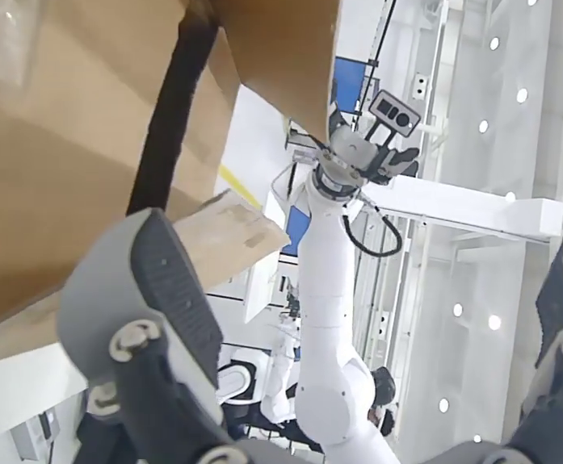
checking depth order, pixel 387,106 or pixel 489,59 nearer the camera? pixel 387,106
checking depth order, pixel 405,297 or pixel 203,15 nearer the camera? pixel 203,15
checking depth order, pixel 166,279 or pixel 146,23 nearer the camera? pixel 166,279
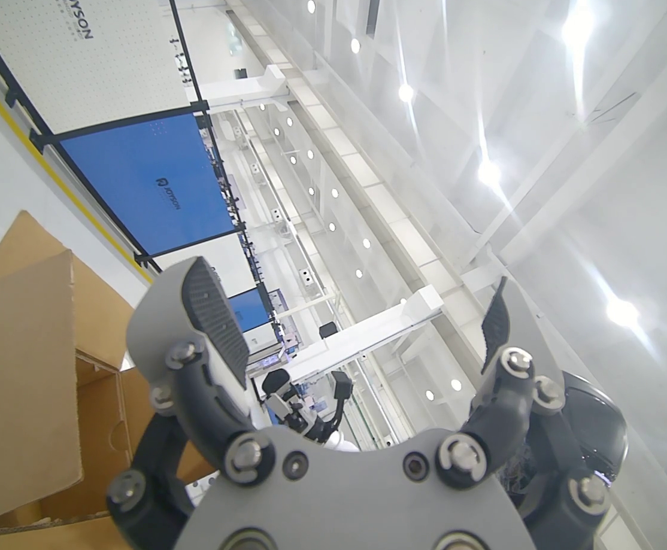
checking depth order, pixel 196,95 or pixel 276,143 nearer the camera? pixel 196,95
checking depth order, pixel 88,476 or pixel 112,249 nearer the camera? pixel 88,476
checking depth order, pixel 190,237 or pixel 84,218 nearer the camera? pixel 84,218
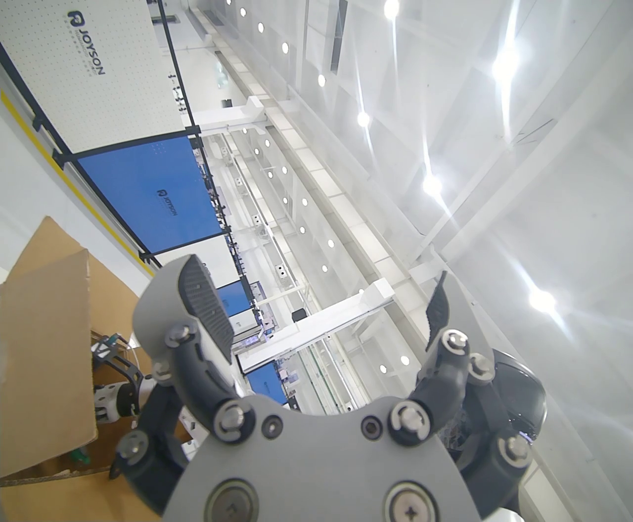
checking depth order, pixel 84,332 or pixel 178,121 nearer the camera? pixel 84,332
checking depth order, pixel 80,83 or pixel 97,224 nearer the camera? pixel 80,83
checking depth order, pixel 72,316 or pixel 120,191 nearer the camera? pixel 72,316
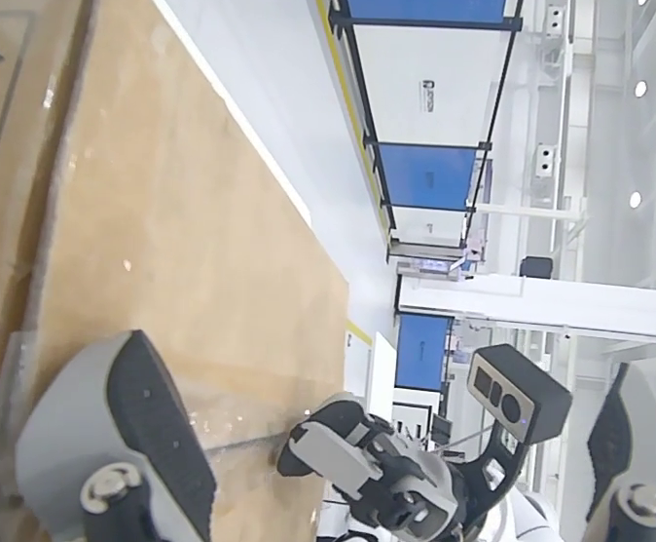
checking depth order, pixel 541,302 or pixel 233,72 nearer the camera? pixel 233,72
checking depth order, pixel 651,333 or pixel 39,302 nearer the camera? pixel 39,302
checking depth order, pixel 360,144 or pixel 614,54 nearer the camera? pixel 360,144
